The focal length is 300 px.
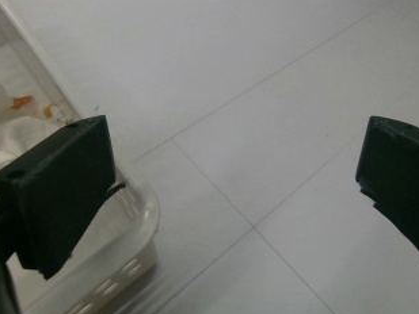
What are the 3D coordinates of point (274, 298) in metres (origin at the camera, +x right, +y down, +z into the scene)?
(0.038, 0.083, 0.170)

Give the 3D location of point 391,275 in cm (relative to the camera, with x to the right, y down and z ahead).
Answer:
(11.2, 7.3, 17.8)

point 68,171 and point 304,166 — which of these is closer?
point 68,171

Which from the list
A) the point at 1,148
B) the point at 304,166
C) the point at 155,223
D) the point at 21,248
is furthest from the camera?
the point at 304,166

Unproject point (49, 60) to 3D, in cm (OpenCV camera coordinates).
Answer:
(-8.1, -4.9, 15.0)

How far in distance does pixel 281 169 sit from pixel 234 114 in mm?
62

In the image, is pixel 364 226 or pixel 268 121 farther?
pixel 268 121

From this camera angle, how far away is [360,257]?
18.4 centimetres

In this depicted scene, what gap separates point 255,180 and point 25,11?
12.13 inches

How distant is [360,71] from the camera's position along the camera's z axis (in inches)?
10.88

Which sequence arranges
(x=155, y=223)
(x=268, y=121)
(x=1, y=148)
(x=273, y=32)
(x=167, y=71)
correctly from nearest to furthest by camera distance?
(x=155, y=223) < (x=1, y=148) < (x=268, y=121) < (x=167, y=71) < (x=273, y=32)

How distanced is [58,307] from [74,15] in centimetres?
31.6

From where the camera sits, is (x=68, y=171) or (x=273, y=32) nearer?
(x=68, y=171)

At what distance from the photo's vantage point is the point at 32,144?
0.194 metres

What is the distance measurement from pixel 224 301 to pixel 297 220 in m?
0.071

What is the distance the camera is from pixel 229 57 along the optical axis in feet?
0.927

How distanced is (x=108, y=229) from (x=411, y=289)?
19.1 cm

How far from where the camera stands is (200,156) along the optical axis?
0.222m

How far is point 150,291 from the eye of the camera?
0.170 meters

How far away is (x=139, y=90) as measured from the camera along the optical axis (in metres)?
0.257

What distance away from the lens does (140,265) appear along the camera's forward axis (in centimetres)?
16.2

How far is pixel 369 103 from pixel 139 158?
0.201 metres

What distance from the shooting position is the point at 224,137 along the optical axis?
0.231m
